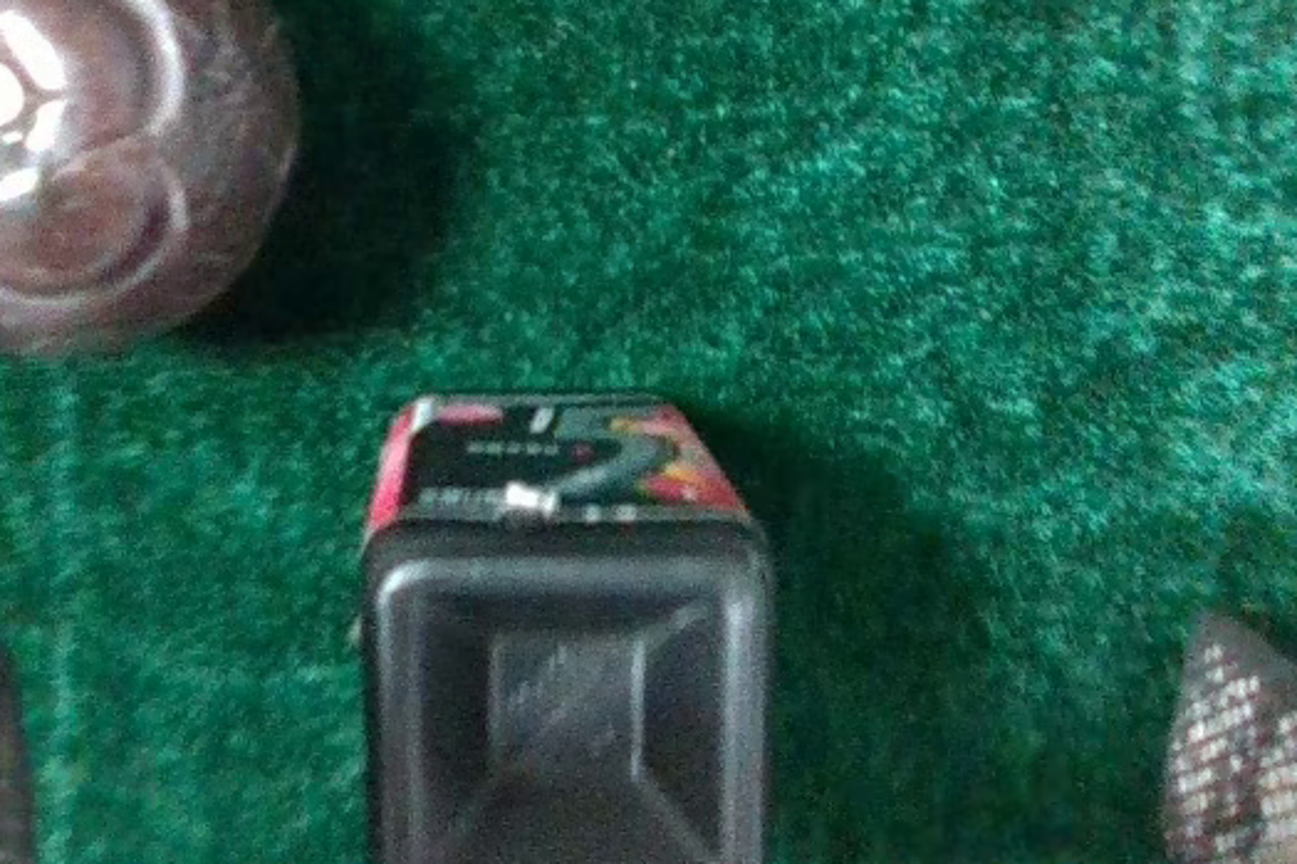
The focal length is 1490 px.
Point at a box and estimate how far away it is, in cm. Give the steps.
Pixel: (570, 694)
Edge pixels: (361, 650), (770, 661)
Apparent span = sqrt((770 - 361)^2 + (661 - 650)^2) = 409 px
Physical span ≈ 3.9 cm
Depth = focal length * physical span / apparent span = 1490 * 3.9 / 409 = 14.2 cm
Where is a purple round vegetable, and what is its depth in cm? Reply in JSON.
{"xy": [21, 87], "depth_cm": 15.4}
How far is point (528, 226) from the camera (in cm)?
21.0
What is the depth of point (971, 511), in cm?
22.0
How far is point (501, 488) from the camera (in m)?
0.154
